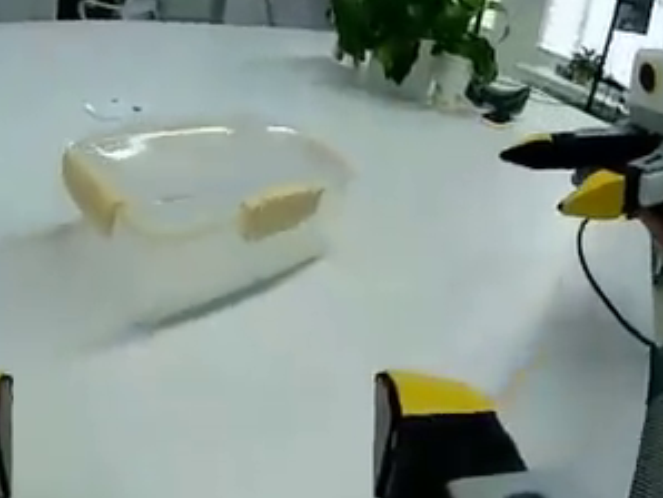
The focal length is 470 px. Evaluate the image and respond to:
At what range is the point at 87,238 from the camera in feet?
0.922

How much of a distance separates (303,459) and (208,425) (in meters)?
0.047

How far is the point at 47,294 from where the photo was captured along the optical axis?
23.0 cm

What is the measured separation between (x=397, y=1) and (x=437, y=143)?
290 mm

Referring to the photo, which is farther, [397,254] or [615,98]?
[615,98]

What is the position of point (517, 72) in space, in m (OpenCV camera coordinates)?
(2.175, -1.820, 4.735)

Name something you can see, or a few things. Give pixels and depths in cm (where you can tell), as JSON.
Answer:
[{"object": "potted plant", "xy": [410, 27], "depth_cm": 77.8}, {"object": "clear plastic food container", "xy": [194, 183]}]

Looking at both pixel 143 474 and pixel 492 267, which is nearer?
pixel 143 474

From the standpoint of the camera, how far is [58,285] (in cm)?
23.8

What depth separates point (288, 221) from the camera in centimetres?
26.8

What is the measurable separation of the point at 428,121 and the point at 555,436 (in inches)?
24.75

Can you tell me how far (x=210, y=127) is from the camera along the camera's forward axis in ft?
1.042

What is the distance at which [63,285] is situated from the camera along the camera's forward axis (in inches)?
9.48

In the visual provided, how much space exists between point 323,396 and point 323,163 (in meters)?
0.161

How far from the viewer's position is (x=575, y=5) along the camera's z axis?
15.270ft

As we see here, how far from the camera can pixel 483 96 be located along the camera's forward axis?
3.408 ft

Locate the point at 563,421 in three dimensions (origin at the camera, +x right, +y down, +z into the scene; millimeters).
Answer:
(155, 116, 265)

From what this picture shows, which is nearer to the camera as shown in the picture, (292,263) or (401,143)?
(292,263)
